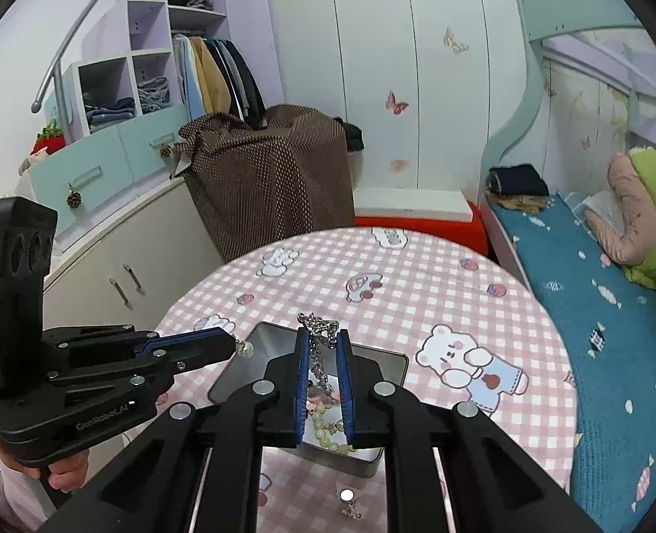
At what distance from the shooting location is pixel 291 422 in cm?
6.6

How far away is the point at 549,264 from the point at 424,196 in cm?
77.9

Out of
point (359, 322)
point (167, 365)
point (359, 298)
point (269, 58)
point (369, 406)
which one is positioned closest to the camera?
point (369, 406)

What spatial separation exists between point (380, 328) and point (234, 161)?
2.520 feet

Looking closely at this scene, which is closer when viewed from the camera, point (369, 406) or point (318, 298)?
point (369, 406)

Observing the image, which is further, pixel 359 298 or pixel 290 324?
pixel 359 298

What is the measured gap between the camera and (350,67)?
1.139 meters

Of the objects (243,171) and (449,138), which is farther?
(449,138)

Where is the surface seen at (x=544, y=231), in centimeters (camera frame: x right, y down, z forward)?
(97.1, -16.0, 91.3)

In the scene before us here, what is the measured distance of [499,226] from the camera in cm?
104.3

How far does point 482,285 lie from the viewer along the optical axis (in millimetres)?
346

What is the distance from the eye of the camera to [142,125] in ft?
2.373

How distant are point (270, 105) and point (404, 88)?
73.5 centimetres

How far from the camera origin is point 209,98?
92.8 cm

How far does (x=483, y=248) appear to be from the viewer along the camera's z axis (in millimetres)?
1179

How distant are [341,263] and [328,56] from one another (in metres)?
1.309

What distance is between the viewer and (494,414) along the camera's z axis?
7.80 inches

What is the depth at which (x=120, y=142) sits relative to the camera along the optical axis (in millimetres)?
651

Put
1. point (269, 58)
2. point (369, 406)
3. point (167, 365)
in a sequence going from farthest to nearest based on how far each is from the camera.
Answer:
point (269, 58), point (167, 365), point (369, 406)

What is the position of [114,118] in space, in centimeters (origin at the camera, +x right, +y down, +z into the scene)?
(-72.8, -51.7, 60.4)

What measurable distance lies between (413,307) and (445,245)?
161 millimetres

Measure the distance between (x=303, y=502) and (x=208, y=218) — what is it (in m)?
1.046

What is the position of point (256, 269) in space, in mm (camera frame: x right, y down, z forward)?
(-119, 4, 442)
